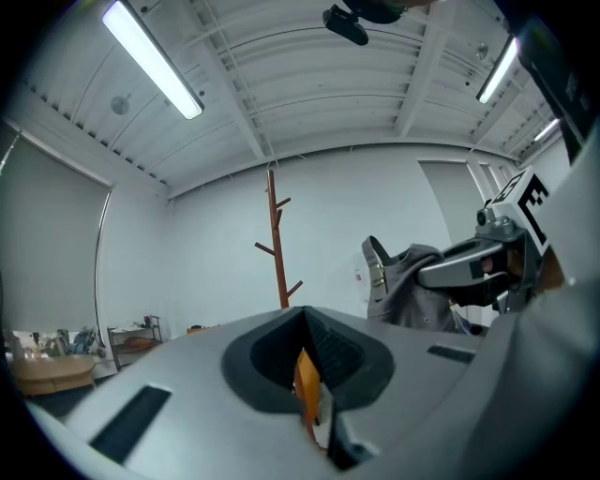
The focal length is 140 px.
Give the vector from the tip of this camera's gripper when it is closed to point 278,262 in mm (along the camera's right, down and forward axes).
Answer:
(-96, 41, 436)

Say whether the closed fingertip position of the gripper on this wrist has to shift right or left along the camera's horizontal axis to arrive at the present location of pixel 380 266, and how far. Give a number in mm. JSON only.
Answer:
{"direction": "right", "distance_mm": 112}

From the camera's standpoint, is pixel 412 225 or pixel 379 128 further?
pixel 379 128

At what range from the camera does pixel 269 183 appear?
632 mm

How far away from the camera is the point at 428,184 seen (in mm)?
1460

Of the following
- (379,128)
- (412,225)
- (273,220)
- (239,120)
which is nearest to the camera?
(273,220)

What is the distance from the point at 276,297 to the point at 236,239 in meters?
0.839

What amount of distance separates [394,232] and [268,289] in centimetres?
150.8

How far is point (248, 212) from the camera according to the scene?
5.612 ft

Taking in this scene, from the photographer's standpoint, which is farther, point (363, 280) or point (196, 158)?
point (196, 158)

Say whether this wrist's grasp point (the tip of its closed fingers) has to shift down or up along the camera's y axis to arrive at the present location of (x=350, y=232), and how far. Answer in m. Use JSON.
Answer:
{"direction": "up", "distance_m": 0.128}

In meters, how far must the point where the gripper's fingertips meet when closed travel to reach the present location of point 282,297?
0.448

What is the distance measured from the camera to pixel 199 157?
155.7 cm

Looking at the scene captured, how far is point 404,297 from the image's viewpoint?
0.163 meters

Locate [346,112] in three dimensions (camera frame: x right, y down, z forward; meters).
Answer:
(0.538, -1.506, 1.312)

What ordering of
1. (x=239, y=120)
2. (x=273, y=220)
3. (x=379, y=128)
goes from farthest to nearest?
(x=379, y=128) → (x=239, y=120) → (x=273, y=220)

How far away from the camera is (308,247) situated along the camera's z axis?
149.6 centimetres

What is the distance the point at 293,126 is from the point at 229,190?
4.041ft

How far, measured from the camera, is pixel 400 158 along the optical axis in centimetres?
160.2

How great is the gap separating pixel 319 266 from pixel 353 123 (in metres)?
1.844

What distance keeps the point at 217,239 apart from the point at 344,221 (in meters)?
1.579

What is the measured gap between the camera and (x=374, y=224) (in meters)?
1.448

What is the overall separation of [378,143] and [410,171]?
0.616 metres

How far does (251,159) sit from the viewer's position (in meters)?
1.680

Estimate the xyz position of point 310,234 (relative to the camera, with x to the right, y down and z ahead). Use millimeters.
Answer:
(103, -44, 1524)

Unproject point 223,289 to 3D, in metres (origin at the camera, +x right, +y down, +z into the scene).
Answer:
(-0.928, 0.603, 1.515)

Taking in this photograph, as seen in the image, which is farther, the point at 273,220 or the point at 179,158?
the point at 179,158
